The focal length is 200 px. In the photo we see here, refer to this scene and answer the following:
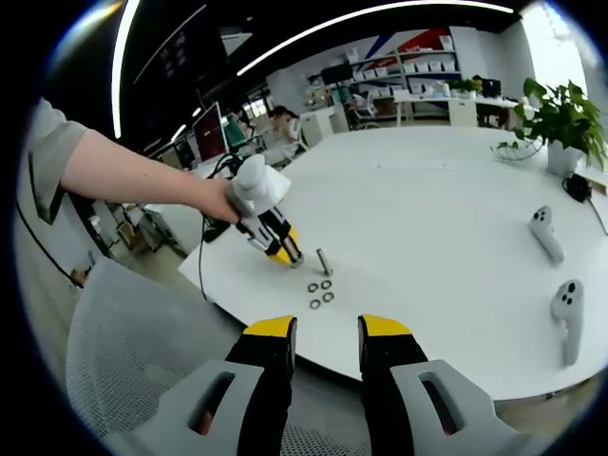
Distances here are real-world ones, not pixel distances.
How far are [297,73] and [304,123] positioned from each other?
286.6cm

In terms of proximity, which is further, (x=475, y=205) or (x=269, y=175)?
(x=475, y=205)

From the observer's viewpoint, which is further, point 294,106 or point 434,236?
point 294,106

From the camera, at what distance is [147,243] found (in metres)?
3.051

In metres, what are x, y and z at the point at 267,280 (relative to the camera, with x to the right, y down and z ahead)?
(-0.102, 0.104, 0.386)

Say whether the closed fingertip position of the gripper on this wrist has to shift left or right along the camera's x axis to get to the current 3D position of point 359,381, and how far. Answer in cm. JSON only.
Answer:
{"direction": "right", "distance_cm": 4.1}

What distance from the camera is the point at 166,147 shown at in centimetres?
412.6

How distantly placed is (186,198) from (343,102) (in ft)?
13.777

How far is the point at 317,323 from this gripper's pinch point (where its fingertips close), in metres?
0.176

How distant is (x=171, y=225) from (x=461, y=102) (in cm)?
390.3

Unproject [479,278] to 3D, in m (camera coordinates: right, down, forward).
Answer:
(0.249, 0.078, 0.232)

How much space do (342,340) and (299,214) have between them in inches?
14.59

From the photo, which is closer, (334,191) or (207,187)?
(207,187)

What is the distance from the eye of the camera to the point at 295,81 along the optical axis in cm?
478.9

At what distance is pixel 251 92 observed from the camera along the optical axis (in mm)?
5020

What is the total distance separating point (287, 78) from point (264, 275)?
251.20 inches

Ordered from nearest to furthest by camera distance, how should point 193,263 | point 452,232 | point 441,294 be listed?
point 441,294
point 452,232
point 193,263

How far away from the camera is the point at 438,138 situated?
71.9cm

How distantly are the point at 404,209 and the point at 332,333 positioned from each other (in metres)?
0.306

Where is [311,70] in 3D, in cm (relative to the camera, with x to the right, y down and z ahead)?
(-21.3, -459.1, 451.9)

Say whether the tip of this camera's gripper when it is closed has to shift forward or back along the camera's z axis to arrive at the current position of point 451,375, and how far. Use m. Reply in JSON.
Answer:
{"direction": "back", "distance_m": 0.083}

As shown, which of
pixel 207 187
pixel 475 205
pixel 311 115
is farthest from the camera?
pixel 311 115

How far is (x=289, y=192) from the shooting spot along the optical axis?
0.693m

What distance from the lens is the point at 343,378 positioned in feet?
0.682

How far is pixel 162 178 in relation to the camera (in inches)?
8.74

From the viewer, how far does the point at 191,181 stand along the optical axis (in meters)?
0.258

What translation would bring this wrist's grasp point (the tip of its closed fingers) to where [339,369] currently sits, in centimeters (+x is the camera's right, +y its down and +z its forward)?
(1.6, 12.5, 8.5)
